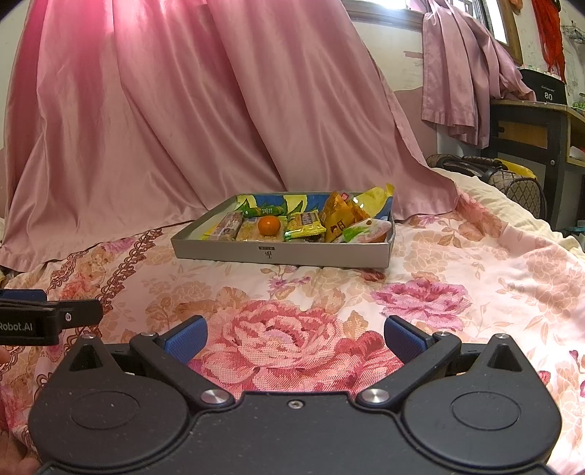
Measured from the camera, the farther of pixel x=168, y=58 and pixel x=391, y=49 is pixel x=391, y=49.
Measured from the camera, the farther of pixel x=504, y=283 and pixel x=153, y=104 is pixel x=153, y=104.
Measured from the camera, the farther of pixel x=318, y=174 and pixel x=379, y=201 is pixel x=318, y=174.
In the real scene, pixel x=153, y=104 and pixel x=318, y=174 are separated by 42.9 centimeters, point to point.
The distance from the camera to pixel x=395, y=174 comes out to 56.3 centimeters.
